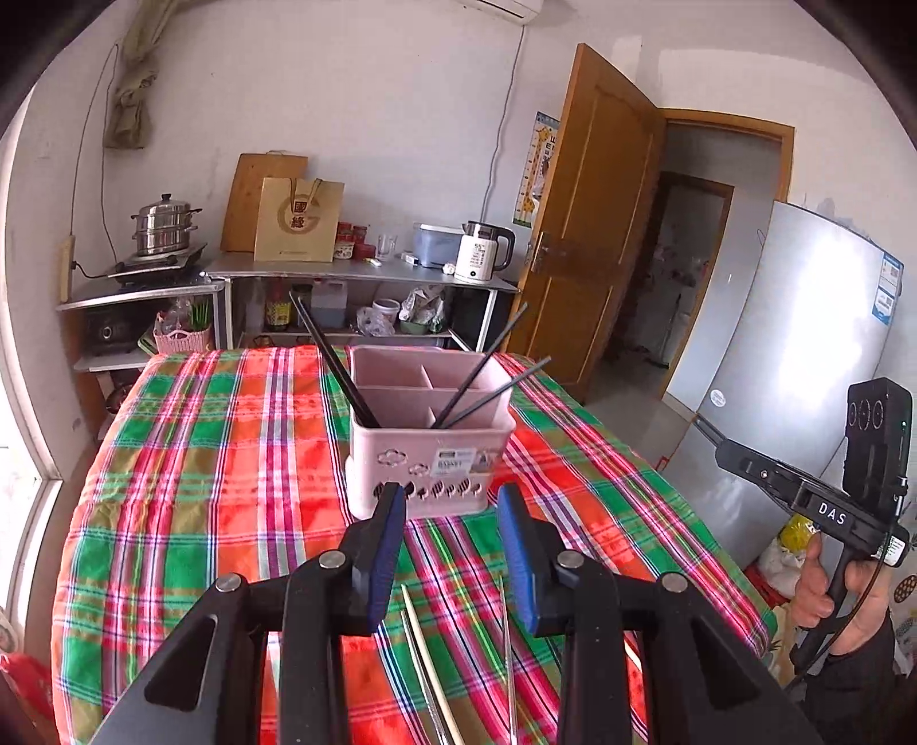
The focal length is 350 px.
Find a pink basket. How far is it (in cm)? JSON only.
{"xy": [444, 469], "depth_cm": 32.1}
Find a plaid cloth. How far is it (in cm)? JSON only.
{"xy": [218, 469], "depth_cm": 31.7}
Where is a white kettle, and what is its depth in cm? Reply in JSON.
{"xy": [475, 265], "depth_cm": 127.5}
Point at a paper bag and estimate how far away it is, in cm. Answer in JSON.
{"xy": [297, 210], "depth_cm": 105.1}
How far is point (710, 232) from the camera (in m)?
2.37
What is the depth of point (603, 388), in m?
2.63
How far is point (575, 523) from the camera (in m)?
0.38
